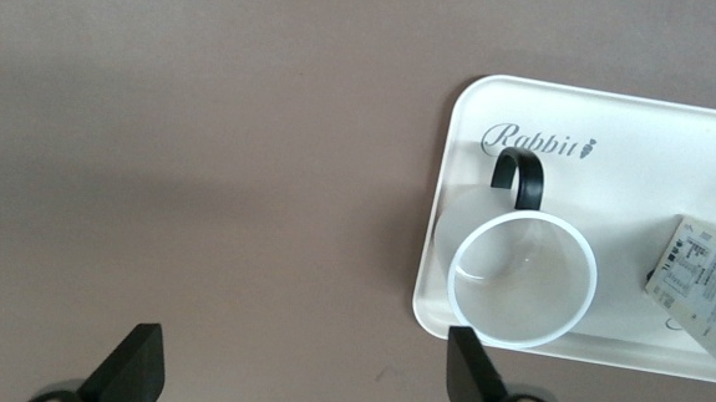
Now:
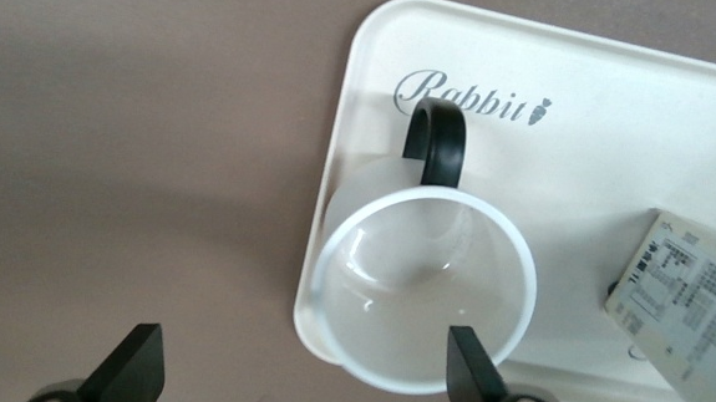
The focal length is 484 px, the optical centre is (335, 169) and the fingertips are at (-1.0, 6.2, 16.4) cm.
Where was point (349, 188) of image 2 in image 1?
[456, 211]
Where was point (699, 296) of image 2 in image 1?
[713, 277]
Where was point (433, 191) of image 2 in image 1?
[523, 213]
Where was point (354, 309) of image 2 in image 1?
[462, 296]
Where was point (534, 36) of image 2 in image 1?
[582, 96]
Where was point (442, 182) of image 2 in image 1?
[529, 207]
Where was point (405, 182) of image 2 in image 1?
[501, 208]
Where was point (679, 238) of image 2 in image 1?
[697, 236]
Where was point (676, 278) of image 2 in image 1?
[697, 265]
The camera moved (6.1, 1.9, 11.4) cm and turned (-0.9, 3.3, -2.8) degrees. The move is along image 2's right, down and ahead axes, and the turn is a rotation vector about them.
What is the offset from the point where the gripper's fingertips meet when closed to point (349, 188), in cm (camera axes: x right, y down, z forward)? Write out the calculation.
Match in image 1: (456, 211)
Lens distortion: small
With the camera's turn undone = (456, 211) rotated by (0.9, -3.3, 2.8) degrees = (425, 208)
Shift in x = 425 - 349 = 76 px
Pixels from centre = 425 - 335 = 90 px
Depth = (focal length * move right - pixels from centre * move ahead) / shift = (484 * 6.1 - 90 * 11.4) / 76 = (2952.4 - 1026) / 76 = 1926.4 / 76 = 25.3 cm
Right of the camera = (x - centre x) * depth / focal length = (349 - 335) * 25.3 / 484 = 0.7 cm
Down from the camera = (y - centre y) * depth / focal length = (188 - 169) * 25.3 / 484 = 1.0 cm
Offset = (right, down, depth) - fingertips = (0.7, 1.0, 25.3) - (-1.0, 6.2, 16.4) = (1.7, -5.2, 8.9) cm
Between the fingers? no
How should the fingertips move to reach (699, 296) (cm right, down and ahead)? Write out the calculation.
Match in image 1: (713, 277)
Lens distortion: small
With the camera's turn undone = (713, 277) rotated by (0.9, -3.3, 2.8) degrees = (664, 282)
Shift in x = 664 - 699 = -35 px
Pixels from centre = 664 - 335 = 329 px
Depth = (focal length * move right - pixels from centre * move ahead) / shift = (484 * 6.1 - 329 * 11.4) / (-35) = (2952.4 - 3750.6) / (-35) = -798.2 / (-35) = 22.8 cm
Right of the camera ≈ 17.3 cm
Down from the camera ≈ 6.1 cm
Offset = (right, down, depth) - fingertips = (17.3, 6.1, 22.8) - (-1.0, 6.2, 16.4) = (18.3, -0.1, 6.4) cm
Between the fingers? no
